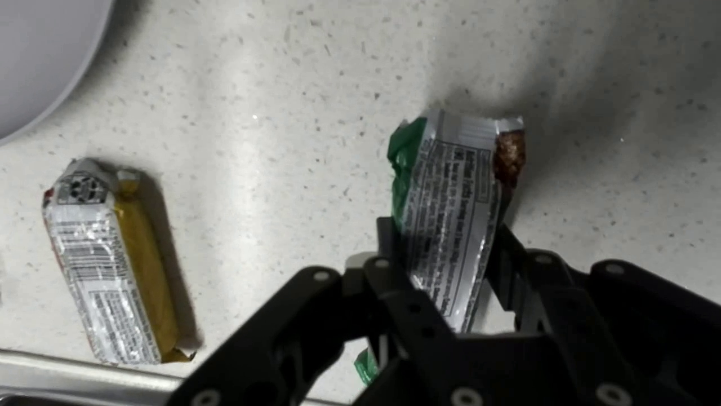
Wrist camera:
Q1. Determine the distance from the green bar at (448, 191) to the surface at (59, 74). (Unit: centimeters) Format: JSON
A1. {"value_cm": 16.5}

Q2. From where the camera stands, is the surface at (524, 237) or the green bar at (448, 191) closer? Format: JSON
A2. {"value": "green bar at (448, 191)"}

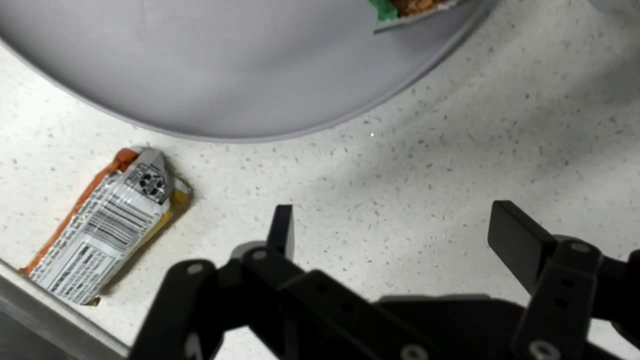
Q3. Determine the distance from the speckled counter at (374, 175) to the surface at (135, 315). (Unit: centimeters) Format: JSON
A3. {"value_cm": 19.8}

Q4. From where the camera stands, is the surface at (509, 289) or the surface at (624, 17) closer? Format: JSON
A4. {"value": "surface at (624, 17)"}

